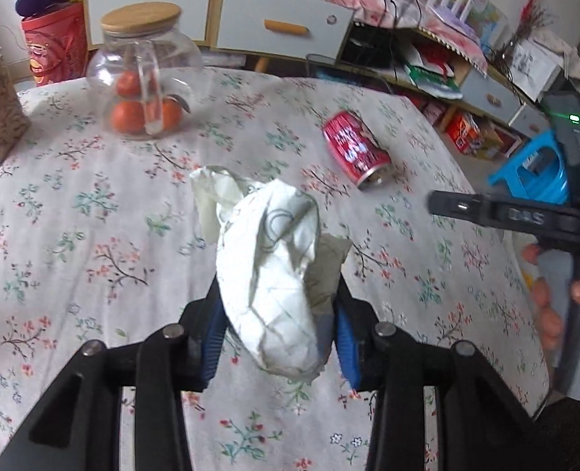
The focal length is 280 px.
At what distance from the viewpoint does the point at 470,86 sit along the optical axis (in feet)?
2.705

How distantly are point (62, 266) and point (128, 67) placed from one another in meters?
0.180

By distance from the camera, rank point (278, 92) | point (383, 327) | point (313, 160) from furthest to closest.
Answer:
1. point (278, 92)
2. point (313, 160)
3. point (383, 327)

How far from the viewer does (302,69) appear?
2.500 ft

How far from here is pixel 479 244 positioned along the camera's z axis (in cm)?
30.9

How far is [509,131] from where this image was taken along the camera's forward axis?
1098 millimetres

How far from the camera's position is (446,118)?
3.382 ft

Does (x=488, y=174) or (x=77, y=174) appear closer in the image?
(x=77, y=174)

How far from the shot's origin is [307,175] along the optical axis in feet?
0.942

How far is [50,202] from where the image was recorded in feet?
0.615

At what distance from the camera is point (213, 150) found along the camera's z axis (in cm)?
26.4

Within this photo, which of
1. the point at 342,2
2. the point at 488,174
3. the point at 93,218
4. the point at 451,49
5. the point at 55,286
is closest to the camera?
the point at 55,286

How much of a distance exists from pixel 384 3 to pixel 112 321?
949 mm

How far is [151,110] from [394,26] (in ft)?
2.625

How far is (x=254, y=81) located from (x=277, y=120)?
0.292 feet

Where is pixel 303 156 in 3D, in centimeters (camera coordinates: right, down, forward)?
(1.5, -8.7, 30.1)

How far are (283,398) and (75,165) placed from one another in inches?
11.20

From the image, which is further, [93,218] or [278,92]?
[278,92]

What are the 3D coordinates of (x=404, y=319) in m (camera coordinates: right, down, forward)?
(0.104, 0.079, 0.231)

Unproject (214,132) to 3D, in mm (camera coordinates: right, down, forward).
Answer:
(-81, -110, 277)

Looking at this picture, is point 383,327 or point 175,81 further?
point 175,81

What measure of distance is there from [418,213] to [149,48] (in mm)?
329

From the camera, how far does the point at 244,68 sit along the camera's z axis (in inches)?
29.89
